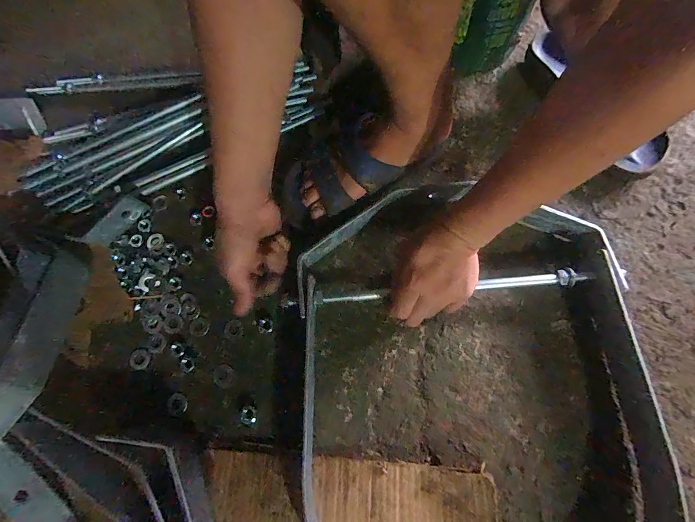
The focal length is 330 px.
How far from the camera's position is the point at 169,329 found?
429 mm

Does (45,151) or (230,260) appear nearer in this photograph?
(230,260)

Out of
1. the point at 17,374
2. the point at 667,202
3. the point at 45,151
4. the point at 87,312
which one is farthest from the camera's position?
the point at 45,151

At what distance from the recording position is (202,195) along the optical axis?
19.14 inches

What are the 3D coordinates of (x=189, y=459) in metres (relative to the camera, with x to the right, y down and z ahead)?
(-0.179, 0.224, 0.372)

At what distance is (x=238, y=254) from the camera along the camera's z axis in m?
0.367

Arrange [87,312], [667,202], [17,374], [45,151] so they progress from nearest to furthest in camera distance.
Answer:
[17,374] → [87,312] → [667,202] → [45,151]

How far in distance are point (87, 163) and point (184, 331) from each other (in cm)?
29.8

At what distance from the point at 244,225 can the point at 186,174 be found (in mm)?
203

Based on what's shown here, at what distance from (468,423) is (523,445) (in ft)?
0.212

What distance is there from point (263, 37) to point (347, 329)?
1.080 ft

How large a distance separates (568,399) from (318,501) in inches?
12.34

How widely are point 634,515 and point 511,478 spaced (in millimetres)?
127

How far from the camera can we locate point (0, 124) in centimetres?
53.6

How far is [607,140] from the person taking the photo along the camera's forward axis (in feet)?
0.739

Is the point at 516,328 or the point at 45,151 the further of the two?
the point at 45,151

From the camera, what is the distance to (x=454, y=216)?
371 mm

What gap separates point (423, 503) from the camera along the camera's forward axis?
13.99 inches

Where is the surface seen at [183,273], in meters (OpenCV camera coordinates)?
(-0.222, 0.017, 0.446)

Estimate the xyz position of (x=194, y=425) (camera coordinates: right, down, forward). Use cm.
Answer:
(-17.9, 19.3, 38.5)

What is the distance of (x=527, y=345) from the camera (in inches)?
16.25

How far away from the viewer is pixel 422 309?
0.382 metres

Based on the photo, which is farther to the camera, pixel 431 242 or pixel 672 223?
pixel 672 223
